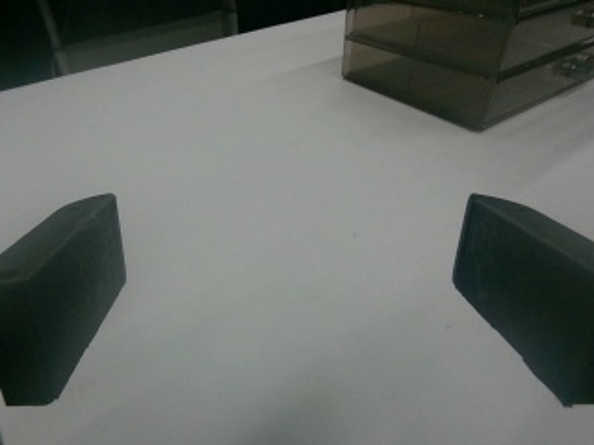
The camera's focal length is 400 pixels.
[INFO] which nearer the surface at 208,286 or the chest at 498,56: The surface at 208,286.
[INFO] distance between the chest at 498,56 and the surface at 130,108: 25.8 centimetres.
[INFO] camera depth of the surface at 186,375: 13.4 centimetres.
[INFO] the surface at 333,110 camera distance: 30.6 centimetres.
